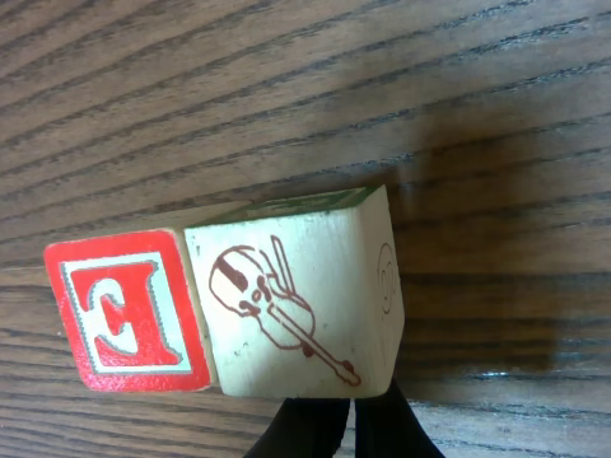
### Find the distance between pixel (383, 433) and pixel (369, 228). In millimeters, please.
around 31 millimeters

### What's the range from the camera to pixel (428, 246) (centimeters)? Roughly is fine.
around 8 centimeters

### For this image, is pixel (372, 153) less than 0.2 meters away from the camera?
yep

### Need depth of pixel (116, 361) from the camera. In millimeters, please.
around 78 millimeters

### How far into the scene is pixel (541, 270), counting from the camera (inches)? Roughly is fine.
around 3 inches

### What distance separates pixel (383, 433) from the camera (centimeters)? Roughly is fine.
around 6 centimeters

